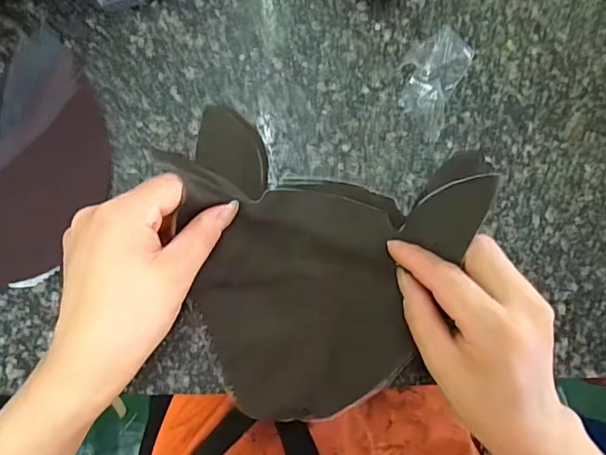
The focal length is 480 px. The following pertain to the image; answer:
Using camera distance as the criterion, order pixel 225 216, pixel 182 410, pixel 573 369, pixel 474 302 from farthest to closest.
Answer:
pixel 182 410, pixel 573 369, pixel 225 216, pixel 474 302

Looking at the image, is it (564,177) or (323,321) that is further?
(564,177)

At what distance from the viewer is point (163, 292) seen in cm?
25.3

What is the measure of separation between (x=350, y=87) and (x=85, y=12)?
0.635ft

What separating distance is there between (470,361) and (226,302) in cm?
14.7

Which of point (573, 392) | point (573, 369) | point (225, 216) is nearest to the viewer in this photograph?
point (225, 216)

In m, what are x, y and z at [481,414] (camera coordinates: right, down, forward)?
(0.097, 0.102, 0.263)

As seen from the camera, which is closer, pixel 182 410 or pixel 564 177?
pixel 564 177

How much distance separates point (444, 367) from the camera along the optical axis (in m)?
0.27

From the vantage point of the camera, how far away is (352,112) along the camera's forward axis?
0.33 m

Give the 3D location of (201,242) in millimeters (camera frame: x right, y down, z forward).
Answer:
(-58, 9, 271)

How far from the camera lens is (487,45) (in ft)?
1.13

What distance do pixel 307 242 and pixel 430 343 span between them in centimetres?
9.4

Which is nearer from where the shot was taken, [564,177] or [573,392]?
[564,177]

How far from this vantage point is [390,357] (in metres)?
0.30

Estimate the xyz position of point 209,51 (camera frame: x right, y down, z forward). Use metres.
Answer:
(-0.066, -0.123, 0.335)

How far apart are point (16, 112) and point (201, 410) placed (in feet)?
0.90

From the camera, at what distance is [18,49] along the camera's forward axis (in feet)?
1.07

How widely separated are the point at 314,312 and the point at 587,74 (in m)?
0.26

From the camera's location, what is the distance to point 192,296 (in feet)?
1.00

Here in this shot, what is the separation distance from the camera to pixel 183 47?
1.100 ft

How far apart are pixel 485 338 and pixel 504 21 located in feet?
0.77

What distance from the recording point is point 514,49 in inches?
13.52
